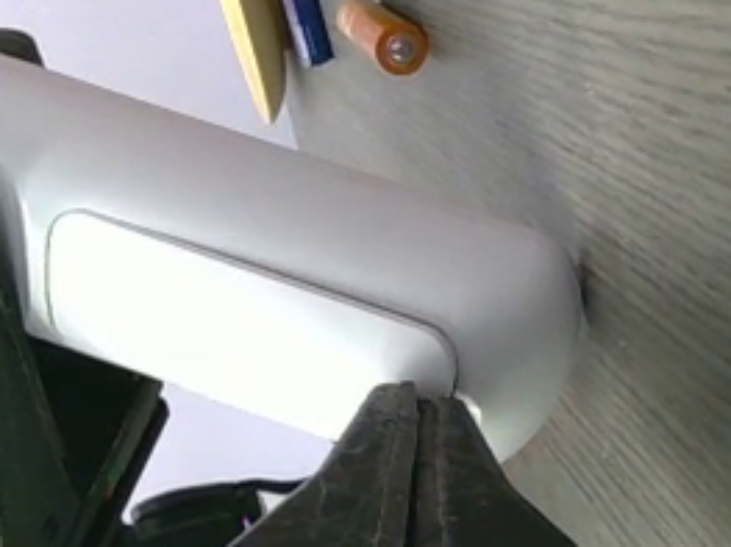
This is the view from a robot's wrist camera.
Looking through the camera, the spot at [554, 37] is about thirteen centimetres away.
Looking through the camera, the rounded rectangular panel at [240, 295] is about fifteen centimetres away.
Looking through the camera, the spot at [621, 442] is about sixteen centimetres away.
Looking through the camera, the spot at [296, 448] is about seventy-nine centimetres away.
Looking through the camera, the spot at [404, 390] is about fourteen centimetres away.
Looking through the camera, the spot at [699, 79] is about ten centimetres away.
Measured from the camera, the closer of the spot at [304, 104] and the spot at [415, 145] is the spot at [415, 145].
